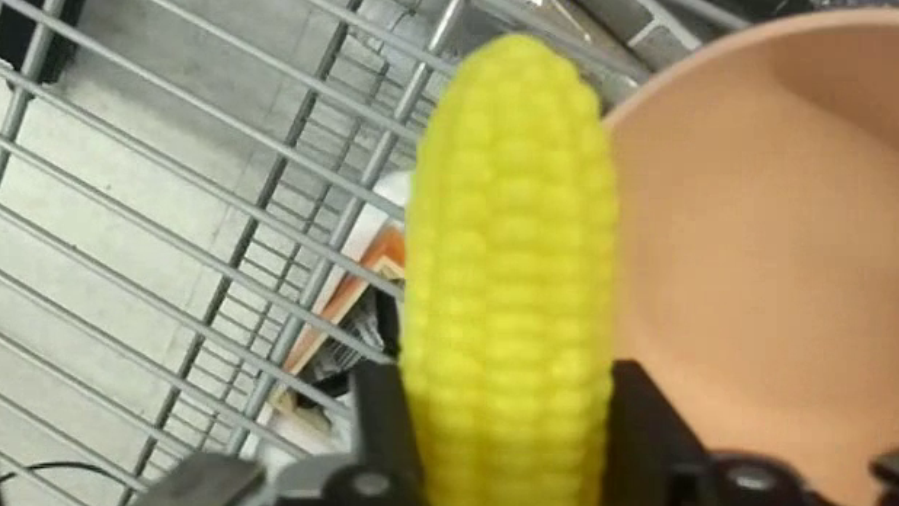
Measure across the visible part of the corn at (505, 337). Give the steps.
Physical size ≈ 3.0 cm
Edges: (402, 332), (613, 343)
Apparent size = √((613 - 402)² + (343 - 332)²) = 211 px
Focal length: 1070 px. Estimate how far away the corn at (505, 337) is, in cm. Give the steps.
Depth = focal length × physical size / apparent size = 1070 × 3.0 / 211 = 15.2 cm
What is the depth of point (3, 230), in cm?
118.8
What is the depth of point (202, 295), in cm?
113.5
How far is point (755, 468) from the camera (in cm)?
12.9
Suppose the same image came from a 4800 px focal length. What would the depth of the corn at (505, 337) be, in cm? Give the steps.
Depth = focal length × physical size / apparent size = 4800 × 3.0 / 211 = 68.2 cm
